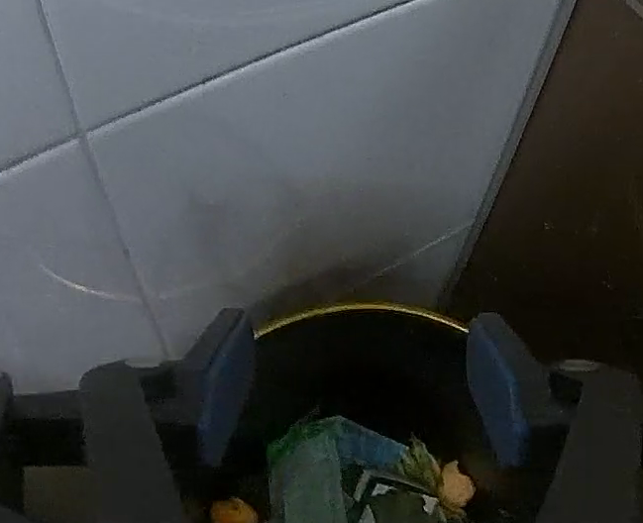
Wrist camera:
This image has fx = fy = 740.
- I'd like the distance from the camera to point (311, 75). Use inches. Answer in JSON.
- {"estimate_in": 10.8}
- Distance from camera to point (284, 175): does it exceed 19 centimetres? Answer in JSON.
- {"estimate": true}
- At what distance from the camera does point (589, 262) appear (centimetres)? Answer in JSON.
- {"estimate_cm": 40.1}
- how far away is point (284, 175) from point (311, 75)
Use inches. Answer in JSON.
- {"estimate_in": 2.4}
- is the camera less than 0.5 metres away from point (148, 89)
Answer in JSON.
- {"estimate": true}
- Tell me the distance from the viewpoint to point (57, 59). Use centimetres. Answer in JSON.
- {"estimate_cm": 20.2}
